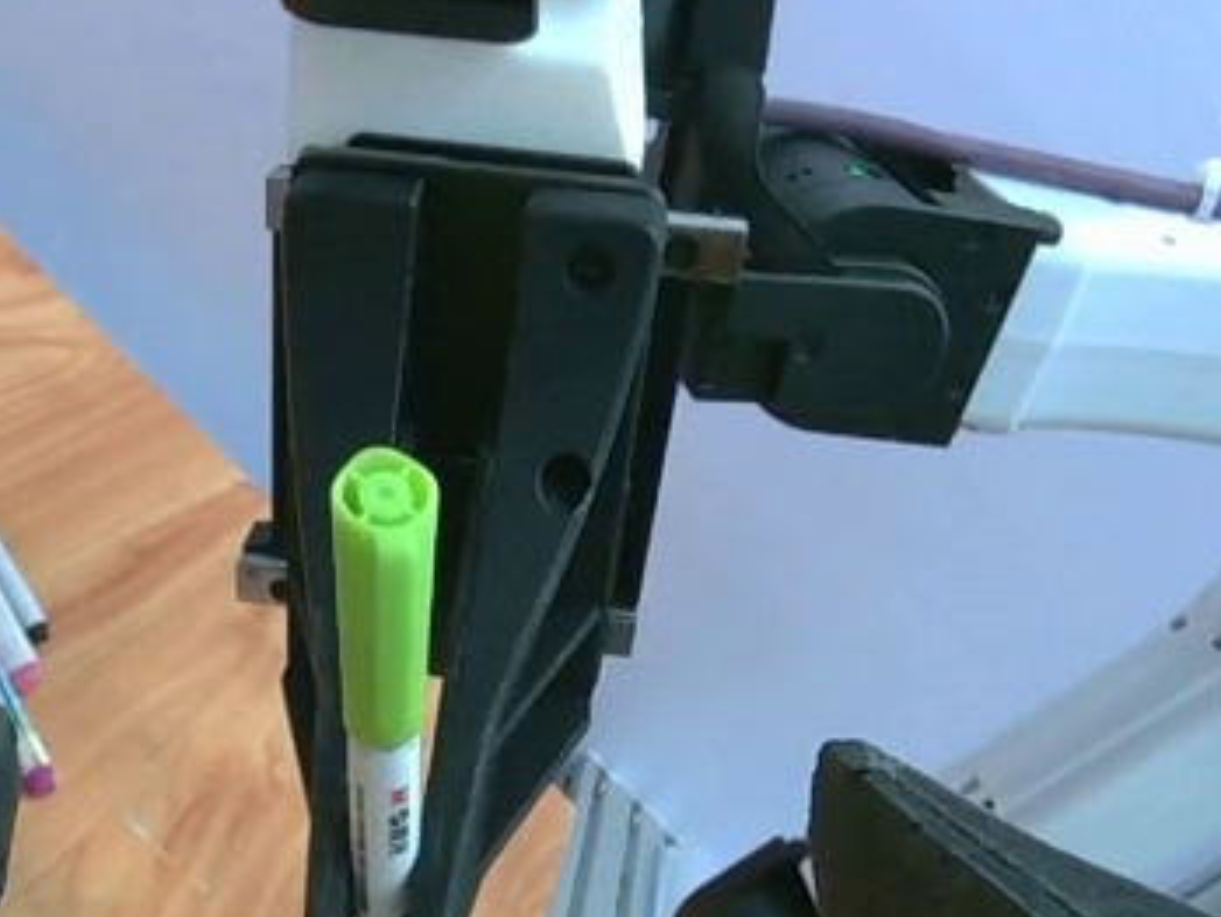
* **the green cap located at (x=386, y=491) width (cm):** 1
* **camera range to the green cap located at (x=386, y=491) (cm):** 16
